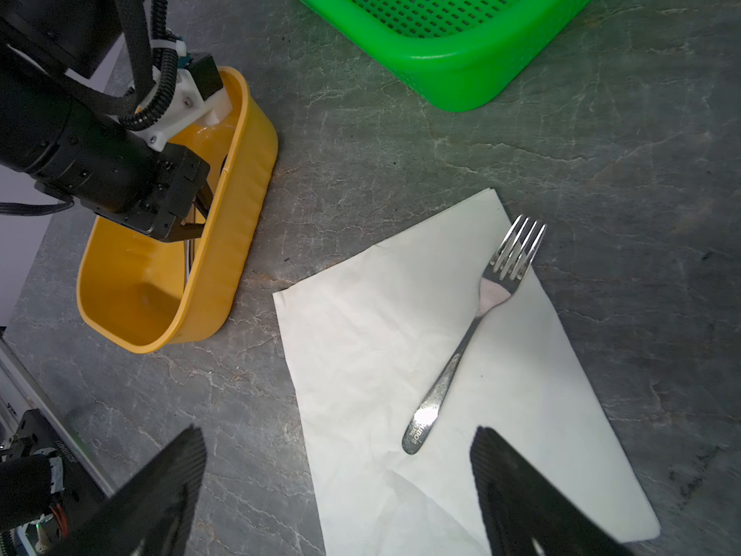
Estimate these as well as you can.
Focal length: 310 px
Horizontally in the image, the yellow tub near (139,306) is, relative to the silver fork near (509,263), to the left.
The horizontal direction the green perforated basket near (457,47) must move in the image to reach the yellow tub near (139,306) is left.
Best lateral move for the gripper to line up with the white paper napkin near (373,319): right.
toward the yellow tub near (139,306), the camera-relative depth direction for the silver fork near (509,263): farther
